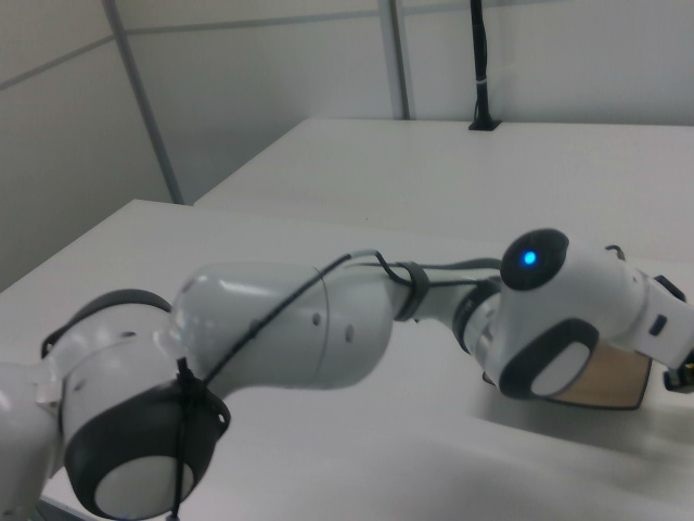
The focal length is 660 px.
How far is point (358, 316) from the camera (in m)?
0.55
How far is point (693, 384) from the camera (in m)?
0.74
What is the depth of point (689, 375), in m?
0.74
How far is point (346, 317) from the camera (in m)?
0.54
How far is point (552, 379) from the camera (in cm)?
65.6
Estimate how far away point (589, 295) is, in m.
0.62
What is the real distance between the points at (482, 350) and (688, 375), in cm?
24.9
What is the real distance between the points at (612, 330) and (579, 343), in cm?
5.6
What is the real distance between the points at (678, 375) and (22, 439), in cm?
66.1
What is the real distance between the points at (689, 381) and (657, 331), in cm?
11.7
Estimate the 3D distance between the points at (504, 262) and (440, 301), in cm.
10.2
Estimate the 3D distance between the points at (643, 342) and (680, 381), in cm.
11.1
